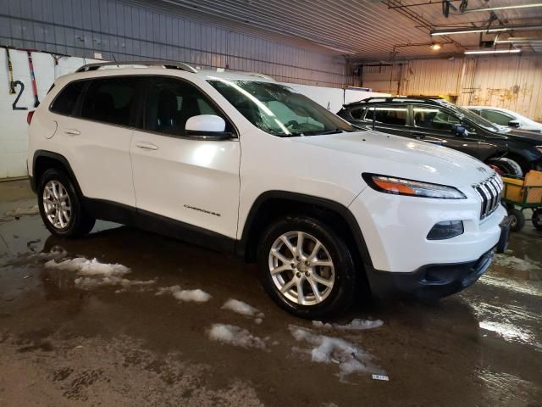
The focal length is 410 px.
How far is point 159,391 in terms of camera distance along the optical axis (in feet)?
7.13

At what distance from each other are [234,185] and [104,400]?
1.53 meters

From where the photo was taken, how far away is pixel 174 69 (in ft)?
11.2

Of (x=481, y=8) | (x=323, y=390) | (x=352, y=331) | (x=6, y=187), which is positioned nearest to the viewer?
(x=323, y=390)

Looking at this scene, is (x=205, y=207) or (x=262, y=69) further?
(x=262, y=69)

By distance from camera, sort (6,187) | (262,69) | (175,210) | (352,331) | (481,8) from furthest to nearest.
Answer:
(262,69)
(481,8)
(6,187)
(175,210)
(352,331)

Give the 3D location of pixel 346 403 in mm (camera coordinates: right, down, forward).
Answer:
(396, 1043, 2135)

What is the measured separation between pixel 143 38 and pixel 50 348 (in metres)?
10.2

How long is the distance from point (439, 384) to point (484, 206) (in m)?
1.17

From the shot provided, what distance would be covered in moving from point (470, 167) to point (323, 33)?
38.1 ft

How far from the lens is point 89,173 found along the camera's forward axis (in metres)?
3.81

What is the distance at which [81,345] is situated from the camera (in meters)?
2.55

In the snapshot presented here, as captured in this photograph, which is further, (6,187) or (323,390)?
(6,187)

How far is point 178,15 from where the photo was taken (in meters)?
11.4

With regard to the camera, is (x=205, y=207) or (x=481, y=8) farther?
(x=481, y=8)

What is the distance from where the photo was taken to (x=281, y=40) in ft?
48.4

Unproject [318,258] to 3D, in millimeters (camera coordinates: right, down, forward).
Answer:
(318, 370, 2766)

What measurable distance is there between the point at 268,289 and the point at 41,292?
71.5 inches

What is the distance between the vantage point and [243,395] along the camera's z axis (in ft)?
7.09

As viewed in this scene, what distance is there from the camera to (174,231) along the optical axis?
3346 millimetres

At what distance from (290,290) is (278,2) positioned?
28.4 ft

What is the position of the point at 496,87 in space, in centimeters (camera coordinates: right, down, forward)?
(954, -489, 1725)

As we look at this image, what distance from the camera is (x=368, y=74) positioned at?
20406 mm
